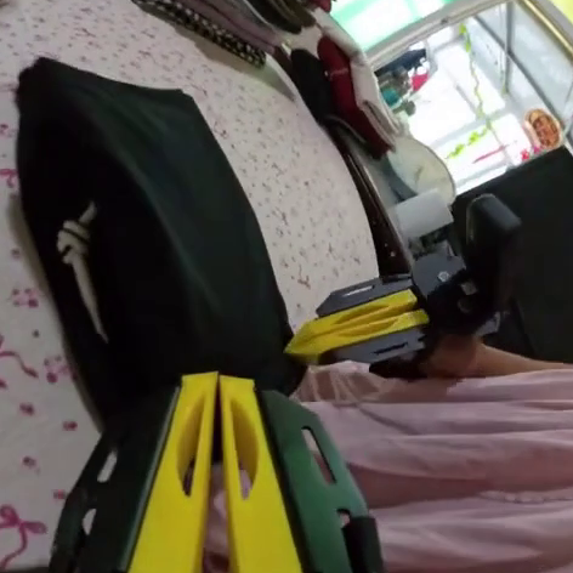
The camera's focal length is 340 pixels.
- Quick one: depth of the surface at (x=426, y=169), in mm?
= 1527
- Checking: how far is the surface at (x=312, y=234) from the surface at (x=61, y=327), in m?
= 0.467
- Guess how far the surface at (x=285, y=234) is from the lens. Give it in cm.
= 51.8
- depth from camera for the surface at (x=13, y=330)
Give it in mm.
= 166
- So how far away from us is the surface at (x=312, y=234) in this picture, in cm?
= 60.4
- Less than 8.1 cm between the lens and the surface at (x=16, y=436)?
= no
